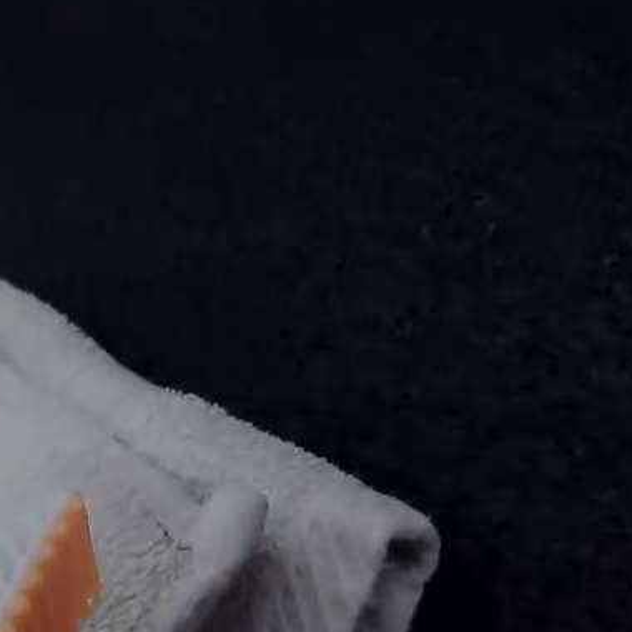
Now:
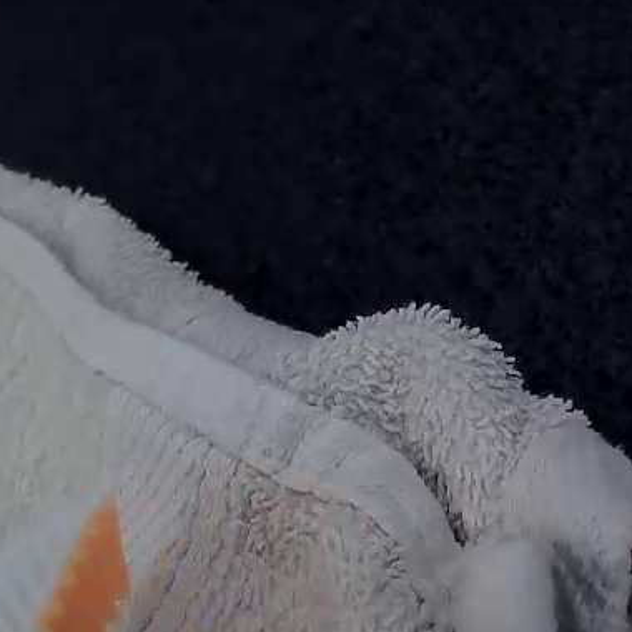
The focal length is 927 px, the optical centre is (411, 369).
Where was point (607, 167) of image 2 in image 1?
[377, 177]
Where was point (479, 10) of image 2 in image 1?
[293, 80]
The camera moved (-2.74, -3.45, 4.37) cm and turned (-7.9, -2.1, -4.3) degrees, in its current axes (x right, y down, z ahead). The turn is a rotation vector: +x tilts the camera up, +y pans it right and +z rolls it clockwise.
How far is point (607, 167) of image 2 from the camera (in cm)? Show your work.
In image 1: (377, 177)
Lens distortion: too large to triangulate
Estimated depth ≈ 14.1 cm
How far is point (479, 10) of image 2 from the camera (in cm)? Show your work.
In image 1: (293, 80)
Lens distortion: too large to triangulate
Estimated depth ≈ 15.9 cm
